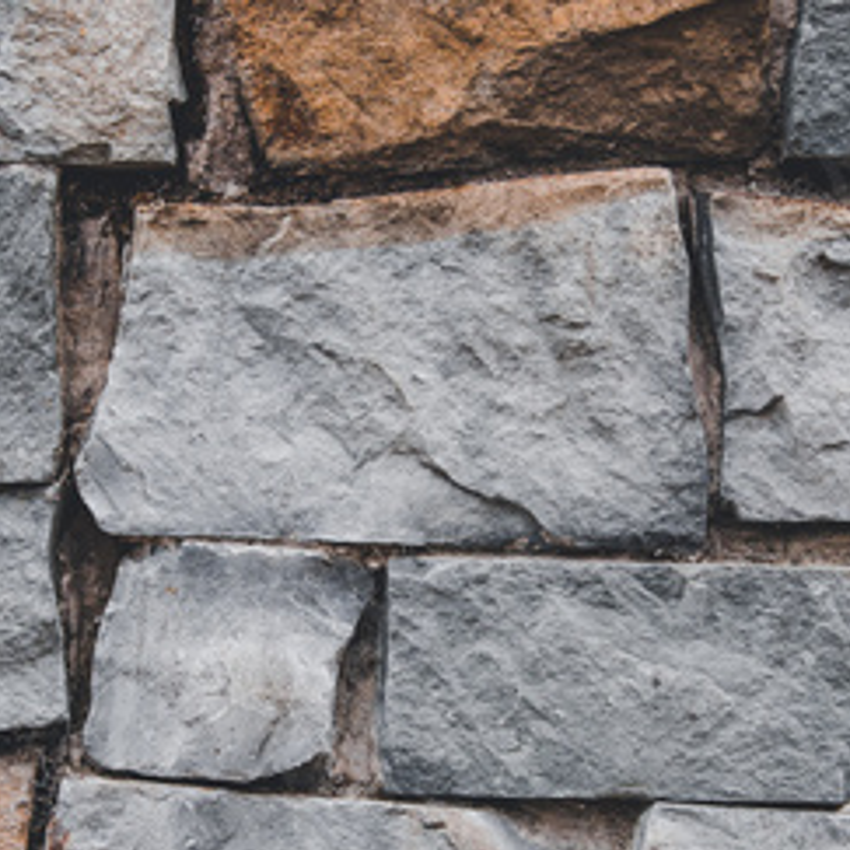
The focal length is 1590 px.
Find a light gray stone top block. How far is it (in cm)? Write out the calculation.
Location: (407, 369)
Endpoints: (106, 390), (680, 355)
Size in the image = sqrt((680 - 106)**2 + (390 - 355)**2) = 575 px
Actual size ~ 34.0 cm
Depth = focal length * actual size / size in the image = 1590 * 34.0 / 575 = 94.0 cm
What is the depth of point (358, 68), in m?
0.948
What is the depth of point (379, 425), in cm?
94.2
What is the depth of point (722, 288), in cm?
93.3
